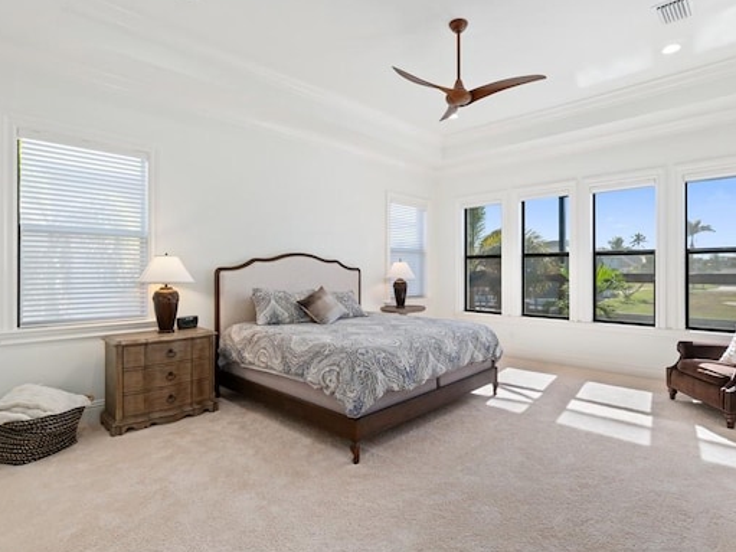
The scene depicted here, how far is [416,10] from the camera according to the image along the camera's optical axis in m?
3.05

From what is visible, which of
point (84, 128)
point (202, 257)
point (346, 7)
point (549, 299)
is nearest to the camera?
point (346, 7)

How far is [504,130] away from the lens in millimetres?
5345

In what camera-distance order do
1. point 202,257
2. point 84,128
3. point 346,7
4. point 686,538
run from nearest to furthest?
point 686,538
point 346,7
point 84,128
point 202,257

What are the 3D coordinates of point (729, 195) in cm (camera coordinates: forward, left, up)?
(405, -390, 87)

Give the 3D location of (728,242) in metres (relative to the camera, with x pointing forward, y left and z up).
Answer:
(4.04, -3.88, 0.36)

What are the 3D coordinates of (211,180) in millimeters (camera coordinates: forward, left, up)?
(4344, 1579, 970)

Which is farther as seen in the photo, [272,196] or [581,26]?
[272,196]

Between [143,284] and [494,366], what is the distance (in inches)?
136

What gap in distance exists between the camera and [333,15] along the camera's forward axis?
3163mm

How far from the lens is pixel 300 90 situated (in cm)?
445

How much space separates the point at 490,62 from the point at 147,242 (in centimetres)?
359

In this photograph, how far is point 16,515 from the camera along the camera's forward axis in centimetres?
227

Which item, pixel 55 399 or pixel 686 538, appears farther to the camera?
pixel 55 399

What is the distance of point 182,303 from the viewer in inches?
164

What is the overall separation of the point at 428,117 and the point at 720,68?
3027 millimetres

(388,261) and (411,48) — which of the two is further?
(388,261)

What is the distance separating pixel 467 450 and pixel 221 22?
3.76 m

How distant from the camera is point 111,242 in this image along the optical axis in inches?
149

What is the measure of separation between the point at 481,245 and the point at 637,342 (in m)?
2.60

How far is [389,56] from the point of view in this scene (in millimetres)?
3743

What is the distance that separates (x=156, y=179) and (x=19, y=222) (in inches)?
41.1

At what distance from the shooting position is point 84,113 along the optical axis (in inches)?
144
